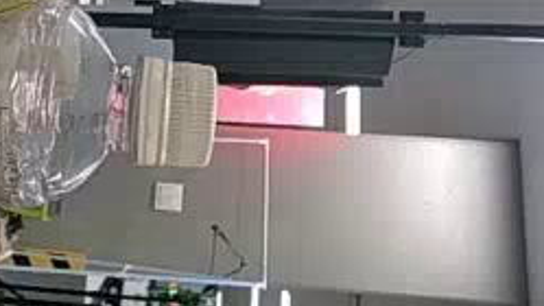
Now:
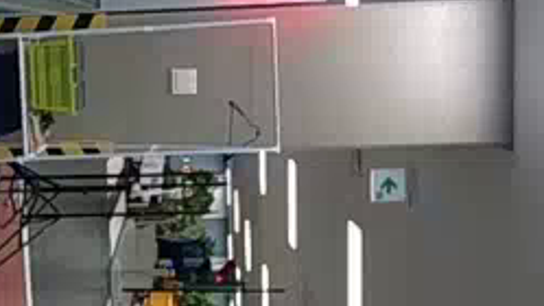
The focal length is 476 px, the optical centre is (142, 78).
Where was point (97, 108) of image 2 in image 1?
[73, 216]
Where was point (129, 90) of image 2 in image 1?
[110, 201]
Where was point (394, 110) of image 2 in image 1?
[394, 254]
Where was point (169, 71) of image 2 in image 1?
[153, 183]
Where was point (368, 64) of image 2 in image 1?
[366, 199]
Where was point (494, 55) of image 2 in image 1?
[502, 204]
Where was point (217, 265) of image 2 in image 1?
out of view
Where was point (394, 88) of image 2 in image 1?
[394, 229]
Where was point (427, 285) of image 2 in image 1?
out of view
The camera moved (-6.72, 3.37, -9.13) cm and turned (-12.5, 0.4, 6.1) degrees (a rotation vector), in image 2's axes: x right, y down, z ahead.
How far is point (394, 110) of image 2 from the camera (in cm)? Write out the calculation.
In image 1: (394, 254)
Lens distortion: small
Corrected for the turn = (394, 254) rotated by (12.5, -0.4, -6.1) degrees = (389, 117)
Disparity in y = 117 - 110 = 7 px, too small to triangulate
Depth ≈ 226.8 cm
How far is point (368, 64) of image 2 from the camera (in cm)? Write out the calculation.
In image 1: (366, 199)
Lens distortion: small
Corrected for the turn = (366, 199) rotated by (12.5, -0.4, -6.1) degrees = (362, 69)
Disparity in x = 362 - 368 = -6 px, too small to triangulate
Depth ≈ 226.4 cm
